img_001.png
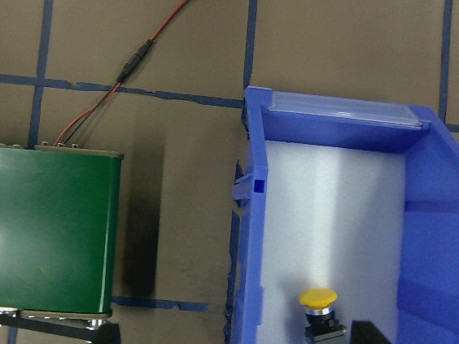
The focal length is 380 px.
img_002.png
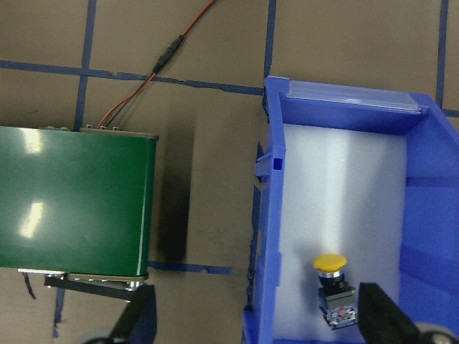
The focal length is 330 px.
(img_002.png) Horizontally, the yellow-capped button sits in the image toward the right.
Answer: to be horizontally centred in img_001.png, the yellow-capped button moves left.
